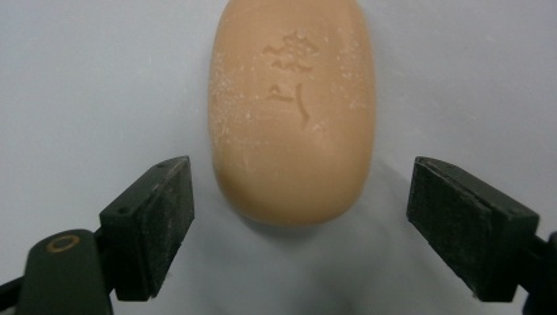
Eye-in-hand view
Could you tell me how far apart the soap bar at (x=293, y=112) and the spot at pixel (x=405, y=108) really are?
5.4cm
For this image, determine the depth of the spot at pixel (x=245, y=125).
9.0cm
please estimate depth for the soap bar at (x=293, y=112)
8.8cm
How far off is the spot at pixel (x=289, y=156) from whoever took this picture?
8.8cm
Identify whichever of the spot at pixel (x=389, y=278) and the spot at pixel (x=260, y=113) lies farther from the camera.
the spot at pixel (x=389, y=278)
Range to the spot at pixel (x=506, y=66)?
11.3cm
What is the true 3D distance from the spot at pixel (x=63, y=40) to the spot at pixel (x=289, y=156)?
11.9cm
